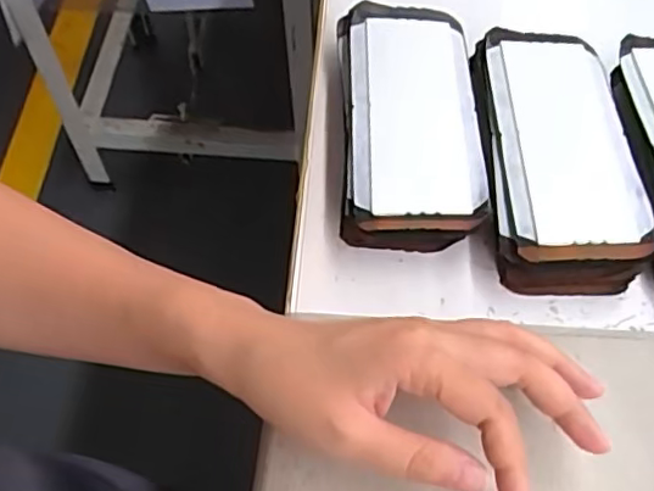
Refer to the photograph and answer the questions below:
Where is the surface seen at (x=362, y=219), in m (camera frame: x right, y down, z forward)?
(0.019, -0.012, 0.358)

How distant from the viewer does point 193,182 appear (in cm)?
121.0

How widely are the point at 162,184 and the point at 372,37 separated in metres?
0.843

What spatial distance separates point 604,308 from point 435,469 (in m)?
0.150

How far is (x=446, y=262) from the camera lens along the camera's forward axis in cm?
37.3

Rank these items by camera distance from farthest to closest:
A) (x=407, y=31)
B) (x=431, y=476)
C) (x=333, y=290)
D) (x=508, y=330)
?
(x=407, y=31) → (x=333, y=290) → (x=508, y=330) → (x=431, y=476)

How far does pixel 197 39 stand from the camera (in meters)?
1.178

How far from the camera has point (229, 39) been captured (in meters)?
1.136

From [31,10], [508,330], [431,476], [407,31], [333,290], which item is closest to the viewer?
[431,476]

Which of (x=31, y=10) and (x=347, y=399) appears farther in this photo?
(x=31, y=10)

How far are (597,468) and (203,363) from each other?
18.9 centimetres

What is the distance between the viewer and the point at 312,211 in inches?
15.62

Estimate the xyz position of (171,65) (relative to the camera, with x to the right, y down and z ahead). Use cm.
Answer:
(-31.3, -36.3, 145.7)

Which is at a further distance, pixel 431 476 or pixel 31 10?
pixel 31 10

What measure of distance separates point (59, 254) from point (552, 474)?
0.870 feet

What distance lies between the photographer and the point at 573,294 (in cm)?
36.1

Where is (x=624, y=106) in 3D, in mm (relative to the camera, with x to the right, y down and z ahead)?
(185, -85, 421)

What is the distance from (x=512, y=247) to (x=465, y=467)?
0.419 feet

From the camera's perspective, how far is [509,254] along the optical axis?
0.349 meters

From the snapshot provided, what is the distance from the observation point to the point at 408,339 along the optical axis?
0.275 meters

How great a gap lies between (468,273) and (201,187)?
89.7 centimetres

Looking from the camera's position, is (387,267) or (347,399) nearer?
(347,399)

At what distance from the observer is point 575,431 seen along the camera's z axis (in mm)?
285
